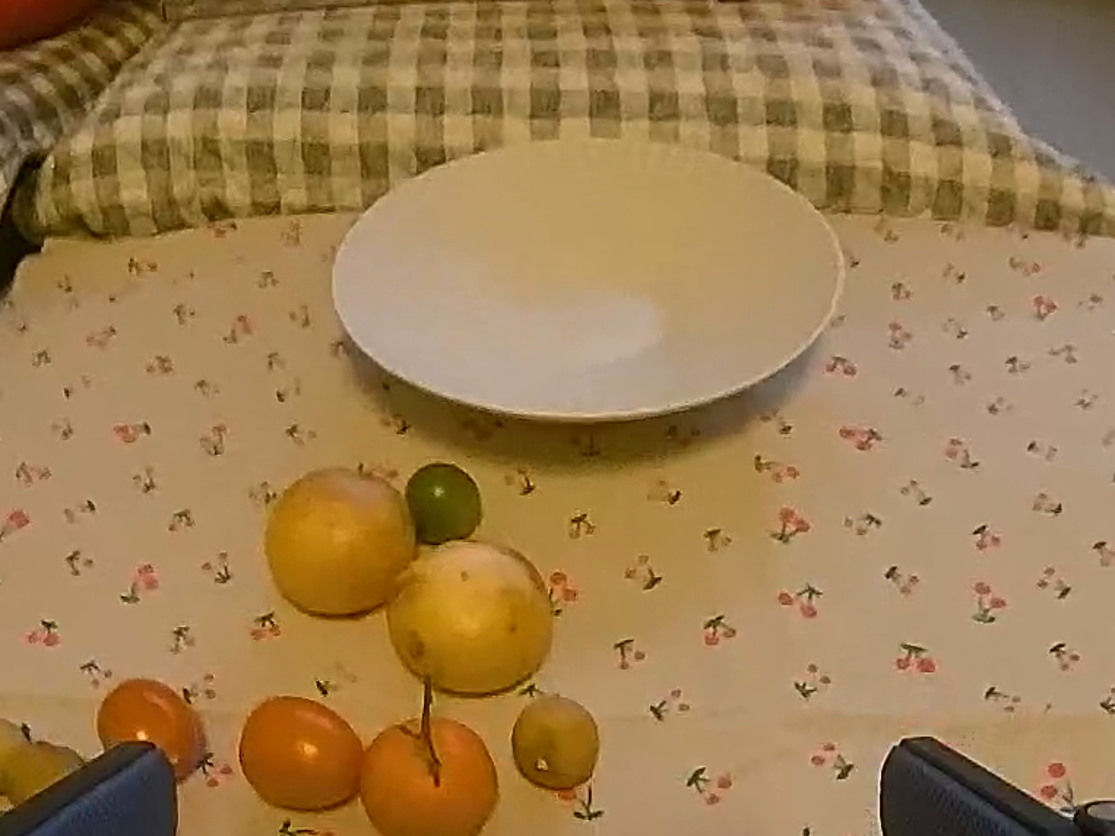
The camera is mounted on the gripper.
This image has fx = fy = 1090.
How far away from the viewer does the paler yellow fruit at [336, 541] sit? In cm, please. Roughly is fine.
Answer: 35 cm
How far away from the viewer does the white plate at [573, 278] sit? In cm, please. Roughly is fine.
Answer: 49 cm
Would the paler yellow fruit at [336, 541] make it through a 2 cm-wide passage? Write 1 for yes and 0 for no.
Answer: 0
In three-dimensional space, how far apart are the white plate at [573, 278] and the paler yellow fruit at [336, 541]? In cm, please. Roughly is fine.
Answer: 20 cm
